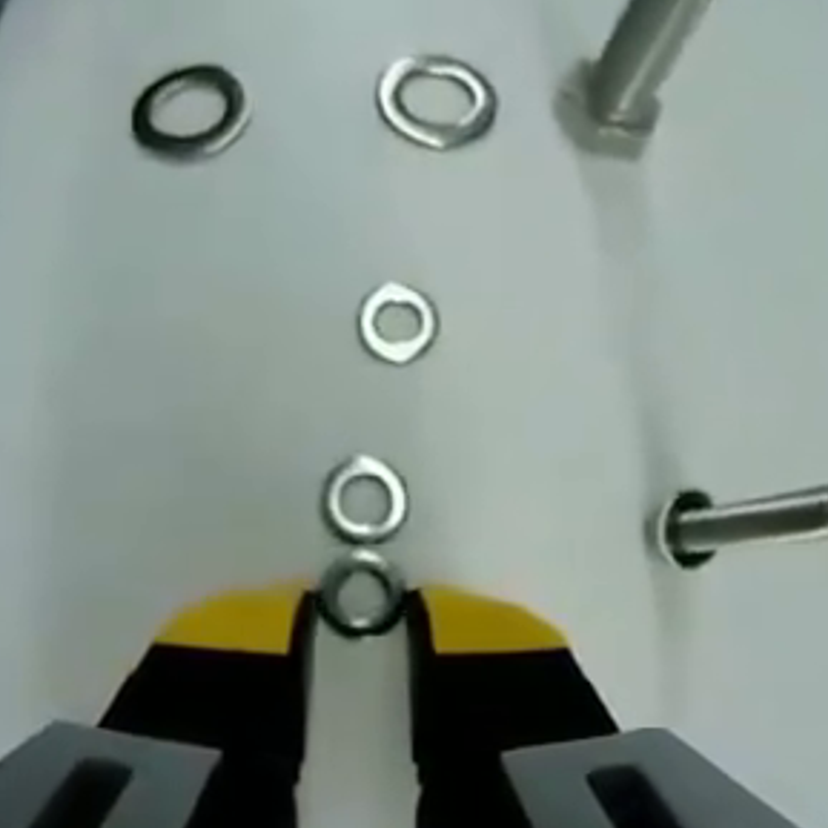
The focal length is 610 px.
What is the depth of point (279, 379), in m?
0.141
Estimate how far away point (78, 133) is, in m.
0.168
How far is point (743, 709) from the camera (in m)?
0.107
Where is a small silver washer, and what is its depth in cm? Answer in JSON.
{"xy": [362, 471], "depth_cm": 13.3}
